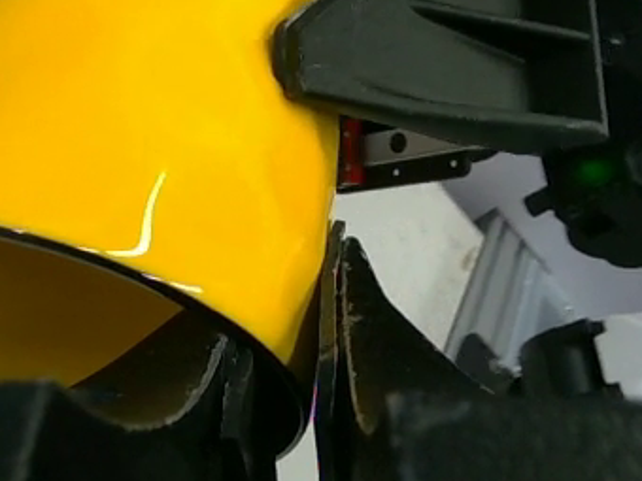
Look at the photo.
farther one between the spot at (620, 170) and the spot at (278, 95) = The spot at (620, 170).
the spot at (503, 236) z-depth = 0.807 meters.
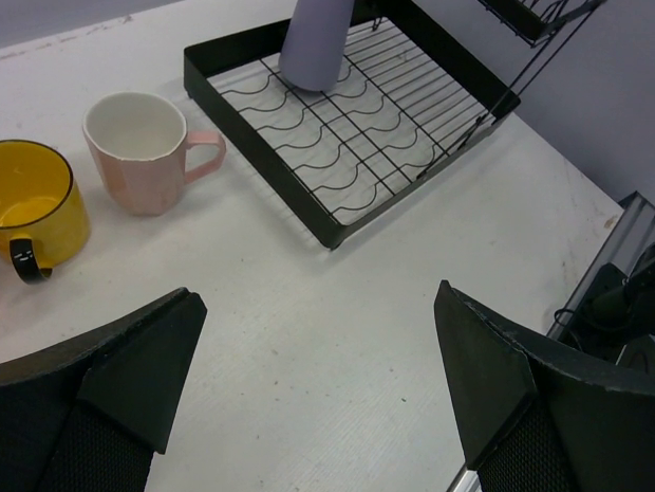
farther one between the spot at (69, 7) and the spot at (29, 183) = The spot at (69, 7).
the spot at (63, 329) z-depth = 0.370 meters.
